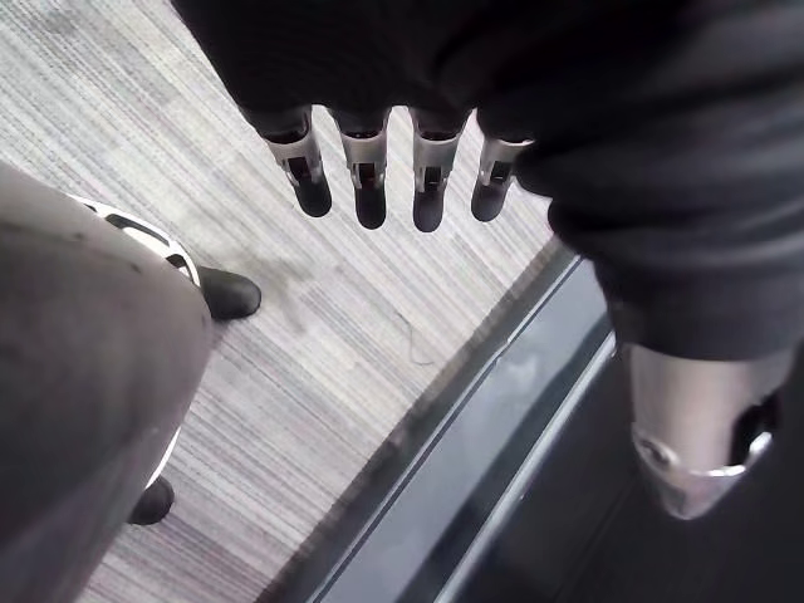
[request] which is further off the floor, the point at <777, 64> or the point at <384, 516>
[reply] Of the point at <777, 64> and the point at <384, 516>, the point at <777, 64> is higher.
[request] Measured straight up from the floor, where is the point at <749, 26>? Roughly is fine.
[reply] Measured up from the floor, the point at <749, 26> is at 58 cm.
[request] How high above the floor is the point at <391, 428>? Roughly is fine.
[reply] Relative to the floor, the height of the point at <391, 428> is 0 cm.
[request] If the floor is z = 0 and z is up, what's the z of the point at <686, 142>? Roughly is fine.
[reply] Relative to the floor, the height of the point at <686, 142> is 57 cm.
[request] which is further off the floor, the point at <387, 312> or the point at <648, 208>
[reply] The one that's higher is the point at <648, 208>.
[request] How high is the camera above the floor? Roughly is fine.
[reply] The camera is 60 cm above the floor.
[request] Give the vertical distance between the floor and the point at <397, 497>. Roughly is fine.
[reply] Measured up from the floor, the point at <397, 497> is at 13 cm.
